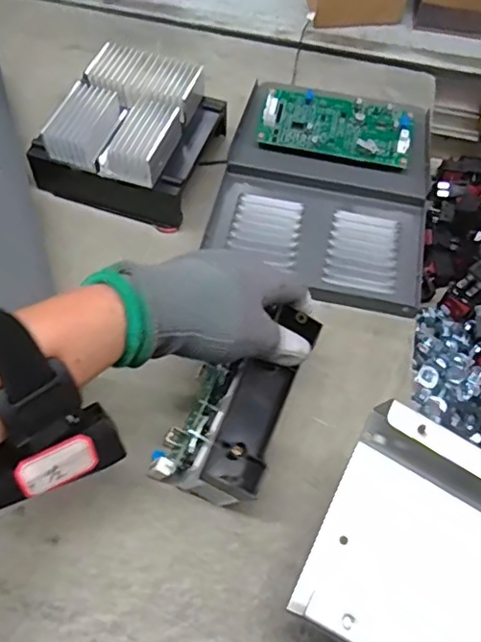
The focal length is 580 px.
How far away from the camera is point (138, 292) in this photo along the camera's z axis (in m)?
0.28

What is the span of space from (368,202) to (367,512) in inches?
11.44

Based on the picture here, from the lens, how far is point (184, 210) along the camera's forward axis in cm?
51.1

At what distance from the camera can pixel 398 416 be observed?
0.30m

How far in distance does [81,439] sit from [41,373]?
5.4cm

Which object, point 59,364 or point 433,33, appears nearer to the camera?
point 59,364

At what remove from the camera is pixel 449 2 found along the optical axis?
0.61 m

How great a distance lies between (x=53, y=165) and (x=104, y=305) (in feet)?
0.83

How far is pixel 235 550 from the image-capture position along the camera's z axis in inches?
14.35

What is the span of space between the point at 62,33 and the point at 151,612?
1.783 ft

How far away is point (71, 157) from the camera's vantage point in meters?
0.47

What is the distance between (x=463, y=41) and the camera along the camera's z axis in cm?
63.6

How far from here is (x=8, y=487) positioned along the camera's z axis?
291 millimetres

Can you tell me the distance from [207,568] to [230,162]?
0.34 metres

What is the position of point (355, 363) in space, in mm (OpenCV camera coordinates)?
(88, 32, 441)

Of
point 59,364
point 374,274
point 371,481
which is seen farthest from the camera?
point 374,274

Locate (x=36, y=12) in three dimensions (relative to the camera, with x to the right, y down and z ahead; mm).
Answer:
(-210, -318, 603)

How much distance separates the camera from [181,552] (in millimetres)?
364

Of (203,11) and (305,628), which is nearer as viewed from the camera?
(305,628)

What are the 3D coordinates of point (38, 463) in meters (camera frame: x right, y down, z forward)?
(-0.100, 0.071, 0.290)

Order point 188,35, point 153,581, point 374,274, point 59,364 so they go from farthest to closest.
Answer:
point 188,35 → point 374,274 → point 153,581 → point 59,364

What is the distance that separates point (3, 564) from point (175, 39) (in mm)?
528

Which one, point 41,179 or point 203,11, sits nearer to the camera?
point 41,179
